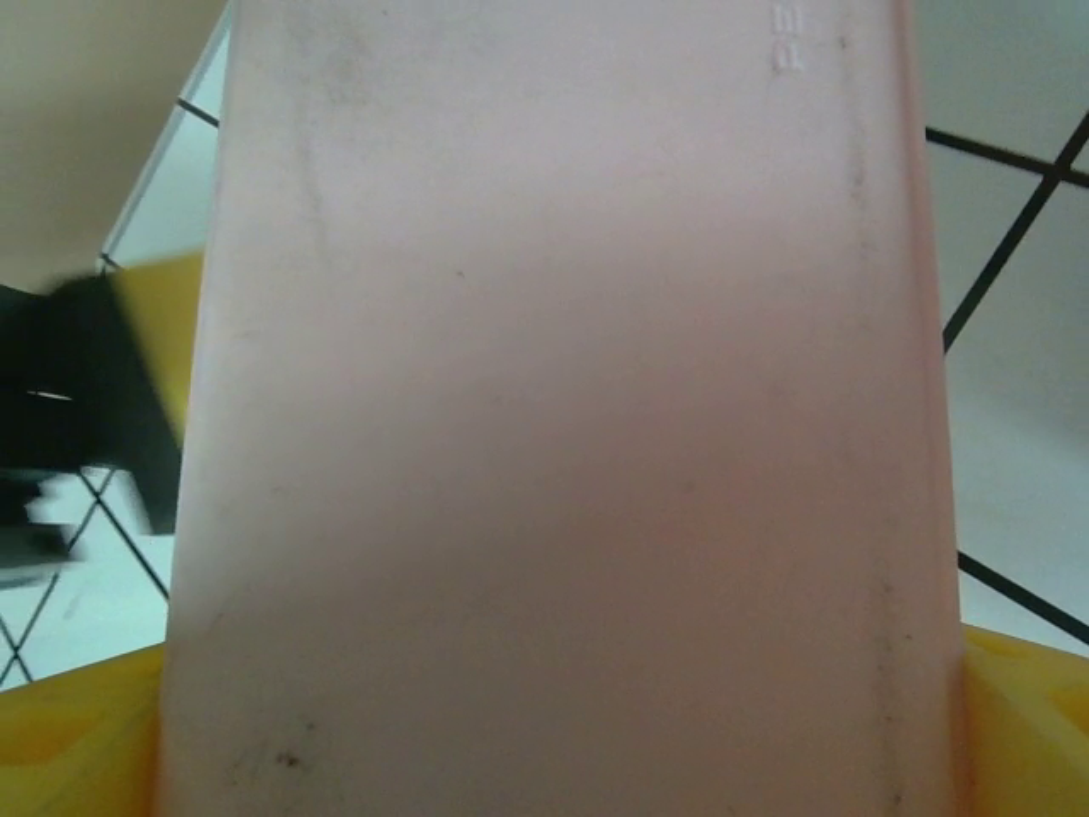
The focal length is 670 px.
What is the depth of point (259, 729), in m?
0.07
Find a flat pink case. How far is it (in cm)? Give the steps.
Pixel: (562, 411)
Opposite edges: (189, 408), (946, 408)
Size in pixels = 946 − 189 = 757 px
Physical size ≈ 7.8 cm
Distance = focal length × physical size / size in pixels = 670 × 7.8 / 757 = 6.9 cm
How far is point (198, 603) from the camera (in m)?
0.07
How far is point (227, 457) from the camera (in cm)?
6.8
